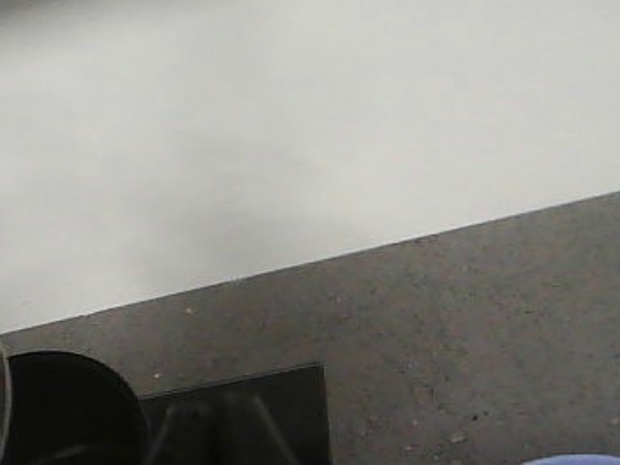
Query: How far away does the spot at x=446, y=34 sit from the point where this was shot in centimeters? Number only.
Result: 55.3
Query: Report the depth value at the spot at x=439, y=168. I need it in centimeters. Number only.
Result: 62.5
Query: Which sits further from the lens, the spot at x=476, y=437 or the spot at x=333, y=184?
Result: spot at x=333, y=184
Query: how much further back is the spot at x=238, y=50 compared to the spot at x=81, y=446
I need it in centimeters. Number only.
Result: 8.0
